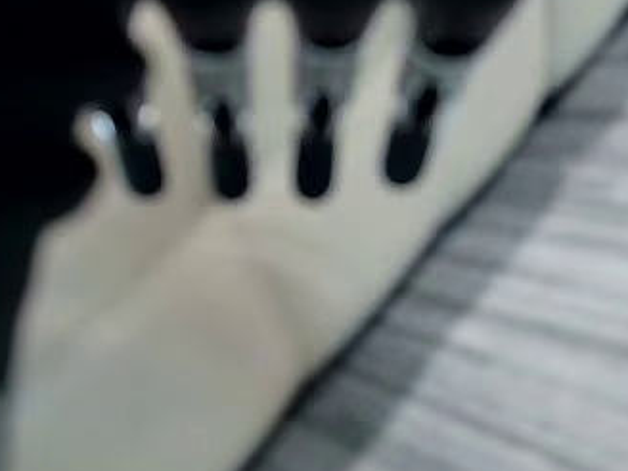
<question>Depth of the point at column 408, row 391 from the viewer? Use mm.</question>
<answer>537 mm</answer>
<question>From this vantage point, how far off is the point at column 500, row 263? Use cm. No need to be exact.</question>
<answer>62 cm</answer>
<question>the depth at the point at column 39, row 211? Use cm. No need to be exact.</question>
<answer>7 cm</answer>
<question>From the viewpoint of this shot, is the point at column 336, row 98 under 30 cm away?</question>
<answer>Yep</answer>
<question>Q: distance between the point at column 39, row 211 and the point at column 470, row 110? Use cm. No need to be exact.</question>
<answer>57 cm</answer>
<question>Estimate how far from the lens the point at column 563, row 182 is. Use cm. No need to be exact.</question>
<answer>67 cm</answer>
